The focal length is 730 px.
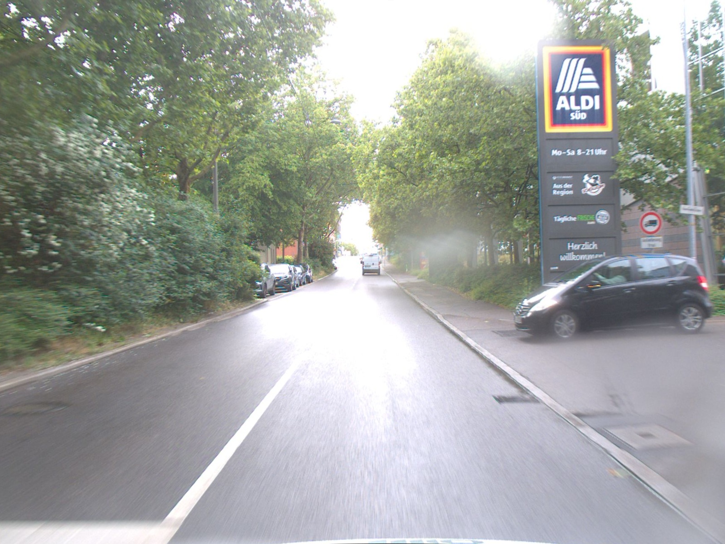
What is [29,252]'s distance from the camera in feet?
38.4

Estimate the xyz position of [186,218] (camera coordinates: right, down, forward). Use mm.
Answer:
(-4535, -1312, 19096)

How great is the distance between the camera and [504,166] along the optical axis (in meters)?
26.1

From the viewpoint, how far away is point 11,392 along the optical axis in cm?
910

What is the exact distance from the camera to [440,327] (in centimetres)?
1855

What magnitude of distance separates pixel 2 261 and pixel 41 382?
9.91 feet

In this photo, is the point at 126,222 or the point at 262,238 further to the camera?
the point at 262,238

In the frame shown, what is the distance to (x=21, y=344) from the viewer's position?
10.6 meters

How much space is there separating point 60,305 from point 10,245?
79.8 inches

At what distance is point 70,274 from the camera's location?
13311 mm

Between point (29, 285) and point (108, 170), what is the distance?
2.34 m

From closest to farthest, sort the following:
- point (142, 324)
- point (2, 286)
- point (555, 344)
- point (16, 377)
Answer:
point (16, 377), point (2, 286), point (555, 344), point (142, 324)

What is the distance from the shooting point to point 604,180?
832 inches

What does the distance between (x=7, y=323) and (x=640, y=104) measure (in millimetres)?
18083

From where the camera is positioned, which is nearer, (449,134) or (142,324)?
(142,324)

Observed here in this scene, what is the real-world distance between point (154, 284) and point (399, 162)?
20704 mm

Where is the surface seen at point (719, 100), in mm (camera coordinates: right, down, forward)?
(10934, -5004, 22000)

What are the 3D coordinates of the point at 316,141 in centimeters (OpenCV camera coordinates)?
(-408, -1114, 6577)

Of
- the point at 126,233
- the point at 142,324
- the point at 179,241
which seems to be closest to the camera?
the point at 126,233

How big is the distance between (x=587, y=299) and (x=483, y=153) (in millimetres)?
10761

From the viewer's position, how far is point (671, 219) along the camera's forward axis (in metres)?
21.5

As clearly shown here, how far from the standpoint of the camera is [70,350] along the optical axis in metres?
12.2

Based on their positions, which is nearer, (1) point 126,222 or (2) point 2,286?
(2) point 2,286
